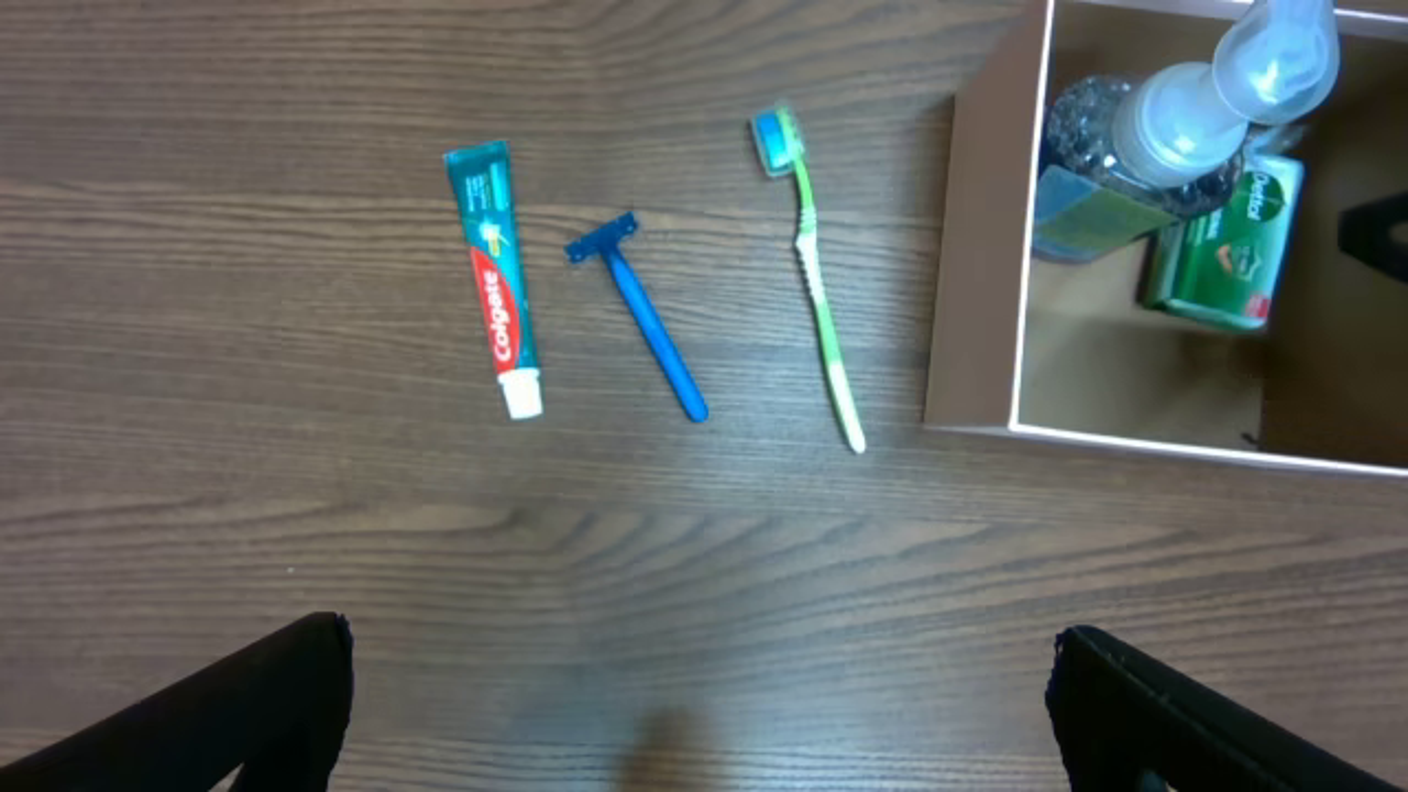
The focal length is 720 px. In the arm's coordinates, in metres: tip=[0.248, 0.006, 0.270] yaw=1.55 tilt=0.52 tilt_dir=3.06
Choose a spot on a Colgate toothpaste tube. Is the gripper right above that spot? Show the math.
Colgate toothpaste tube: at (476, 163)
Going straight down, the gripper lands at: (683, 493)
Offset right in the picture ≈ -0.111 m
Offset up in the picture ≈ 0.170 m
Picture right, in the arm's axes = (cos(yaw), sin(yaw)) = (cos(1.55), sin(1.55)) = (0.021, 1.000)
Picture up, in the arm's axes = (-sin(yaw), cos(yaw)) = (-1.000, 0.021)
Move = offset right × picture right + offset up × picture up = -0.111 × (0.021, 1.000) + 0.170 × (-1.000, 0.021) = (-0.172, -0.107) m
Goal = tip + move = (0.248, 0.006) + (-0.172, -0.107) = (0.076, -0.101) m
Length of the move = √((-0.172)² + (-0.107)²) = 0.203 m
Lined up (within 0.02 m)? 0.203 ≥ 0.02, so no
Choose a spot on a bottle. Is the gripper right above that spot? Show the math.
Bottle: at (1140, 139)
Going straight down, the gripper lands at: (683, 493)
Offset right in the picture ≈ 0.167 m
Offset up in the picture ≈ 0.142 m
Picture right, in the arm's axes = (cos(yaw), sin(yaw)) = (cos(1.55), sin(1.55)) = (0.021, 1.000)
Picture up, in the arm's axes = (-sin(yaw), cos(yaw)) = (-1.000, 0.021)
Move = offset right × picture right + offset up × picture up = 0.167 × (0.021, 1.000) + 0.142 × (-1.000, 0.021) = (-0.138, 0.170) m
Goal = tip + move = (0.248, 0.006) + (-0.138, 0.170) = (0.110, 0.176) m
Length of the move = √((-0.138)² + 0.170²) = 0.219 m
Lined up (within 0.02 m)? 0.219 ≥ 0.02, so no
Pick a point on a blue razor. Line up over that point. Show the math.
Blue razor: at (603, 240)
Going straight down, the gripper lands at: (683, 493)
Offset right in the picture ≈ -0.043 m
Offset up in the picture ≈ 0.129 m
Picture right, in the arm's axes = (cos(yaw), sin(yaw)) = (cos(1.55), sin(1.55)) = (0.021, 1.000)
Picture up, in the arm's axes = (-sin(yaw), cos(yaw)) = (-1.000, 0.021)
Move = offset right × picture right + offset up × picture up = -0.043 × (0.021, 1.000) + 0.129 × (-1.000, 0.021) = (-0.130, -0.040) m
Goal = tip + move = (0.248, 0.006) + (-0.130, -0.040) = (0.118, -0.034) m
Length of the move = √((-0.130)² + (-0.040)²) = 0.136 m
Lined up to begin with (within 0.02 m)? 0.136 ≥ 0.02, so no
